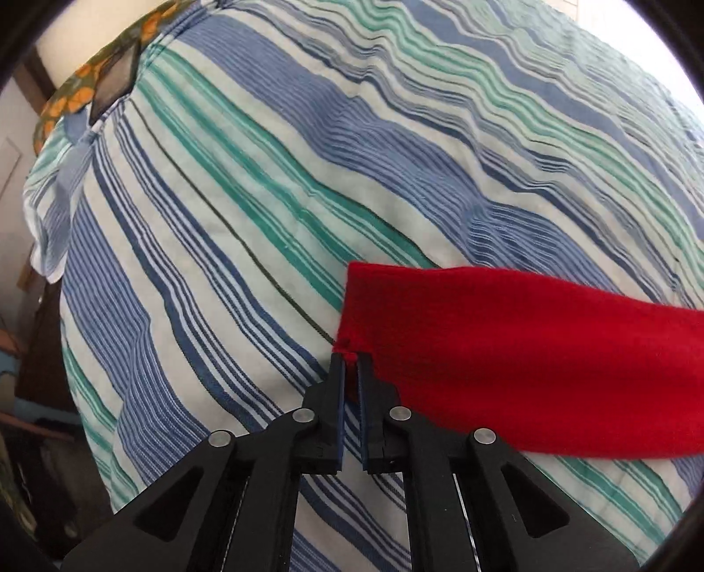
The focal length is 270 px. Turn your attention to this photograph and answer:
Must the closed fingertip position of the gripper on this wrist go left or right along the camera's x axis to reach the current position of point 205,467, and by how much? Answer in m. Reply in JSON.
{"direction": "left", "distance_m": 0.034}

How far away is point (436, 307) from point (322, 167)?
9.6 cm

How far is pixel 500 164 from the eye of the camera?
122mm

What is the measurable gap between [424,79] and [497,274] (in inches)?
5.91

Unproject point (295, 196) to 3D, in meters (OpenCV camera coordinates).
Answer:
(-0.029, -0.050, 0.134)

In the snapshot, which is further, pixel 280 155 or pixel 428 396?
pixel 280 155

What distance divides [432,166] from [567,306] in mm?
97

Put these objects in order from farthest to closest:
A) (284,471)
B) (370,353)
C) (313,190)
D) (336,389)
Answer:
(313,190) > (370,353) > (336,389) > (284,471)

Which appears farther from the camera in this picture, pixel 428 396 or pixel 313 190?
pixel 313 190

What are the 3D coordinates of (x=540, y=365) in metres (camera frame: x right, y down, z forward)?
(0.078, 0.031, 0.087)

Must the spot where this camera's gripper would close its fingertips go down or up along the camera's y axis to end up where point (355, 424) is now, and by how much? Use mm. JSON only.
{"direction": "down", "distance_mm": 25}

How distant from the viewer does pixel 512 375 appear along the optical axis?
92 mm

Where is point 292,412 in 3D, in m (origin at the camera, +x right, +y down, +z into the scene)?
(-0.017, 0.035, 0.071)

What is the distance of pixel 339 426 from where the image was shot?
0.070m

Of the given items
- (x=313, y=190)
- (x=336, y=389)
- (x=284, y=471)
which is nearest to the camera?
(x=284, y=471)

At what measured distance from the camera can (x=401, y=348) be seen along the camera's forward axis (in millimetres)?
103

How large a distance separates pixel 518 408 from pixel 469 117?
0.538ft

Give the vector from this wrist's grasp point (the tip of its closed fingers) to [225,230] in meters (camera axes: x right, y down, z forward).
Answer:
(-0.066, -0.067, 0.001)

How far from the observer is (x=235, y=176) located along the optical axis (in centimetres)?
14.0

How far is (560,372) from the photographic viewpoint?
8.5 cm

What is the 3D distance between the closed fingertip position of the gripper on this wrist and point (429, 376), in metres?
0.043

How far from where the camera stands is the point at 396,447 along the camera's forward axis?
62 mm

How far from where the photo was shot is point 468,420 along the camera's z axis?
0.313 feet

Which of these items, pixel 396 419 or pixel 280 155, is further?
pixel 280 155

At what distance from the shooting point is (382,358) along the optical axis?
4.18 inches

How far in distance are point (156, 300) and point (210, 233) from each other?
4.9 centimetres

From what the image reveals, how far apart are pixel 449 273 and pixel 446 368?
0.124 ft
